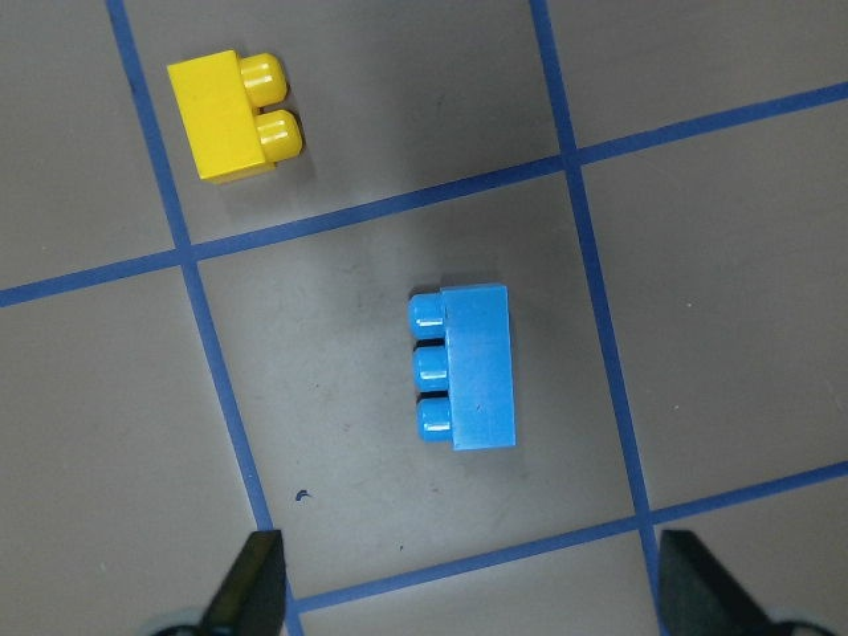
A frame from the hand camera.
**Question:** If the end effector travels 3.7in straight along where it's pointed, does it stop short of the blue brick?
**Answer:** yes

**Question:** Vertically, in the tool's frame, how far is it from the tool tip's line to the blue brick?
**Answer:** 0.3in up

